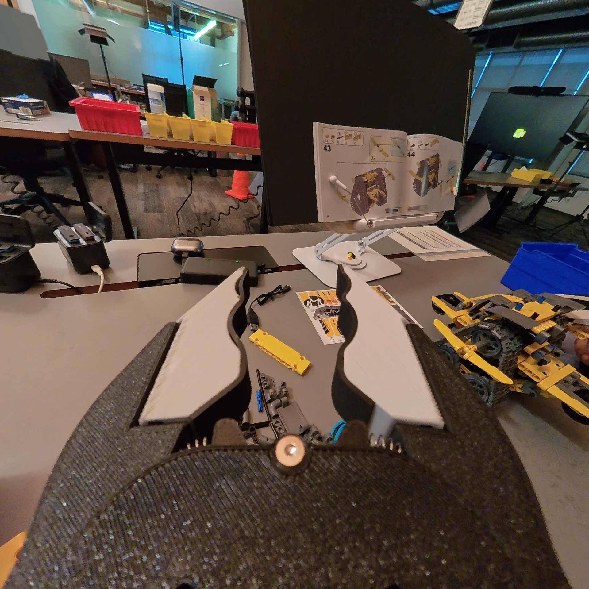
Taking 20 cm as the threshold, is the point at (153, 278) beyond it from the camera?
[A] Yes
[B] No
[A]
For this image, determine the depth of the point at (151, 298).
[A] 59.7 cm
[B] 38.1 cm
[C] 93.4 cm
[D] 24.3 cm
[B]
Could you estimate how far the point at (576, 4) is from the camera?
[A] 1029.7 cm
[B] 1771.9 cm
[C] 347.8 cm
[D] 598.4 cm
[C]
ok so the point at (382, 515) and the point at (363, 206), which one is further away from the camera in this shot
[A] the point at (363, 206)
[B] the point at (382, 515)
[A]
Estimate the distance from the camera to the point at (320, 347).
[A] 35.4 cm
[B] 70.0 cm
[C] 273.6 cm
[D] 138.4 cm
[A]
